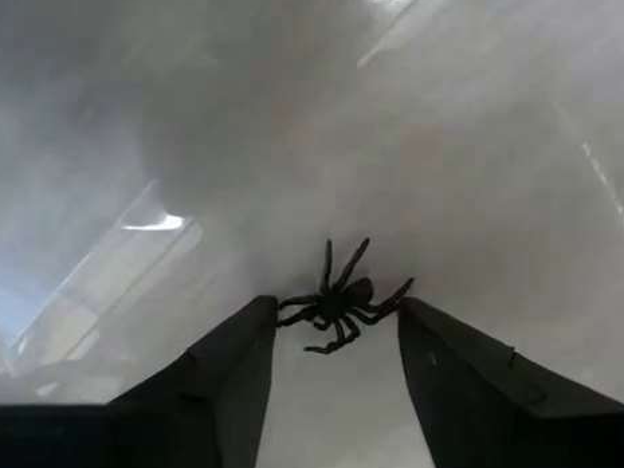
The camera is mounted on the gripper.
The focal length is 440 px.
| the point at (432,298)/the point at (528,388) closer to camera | The point at (528,388). |
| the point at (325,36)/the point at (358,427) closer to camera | The point at (325,36). |
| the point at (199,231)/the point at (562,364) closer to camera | The point at (199,231). |
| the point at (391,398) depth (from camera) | 127 millimeters. |
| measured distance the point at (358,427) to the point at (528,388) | 82 millimeters. |
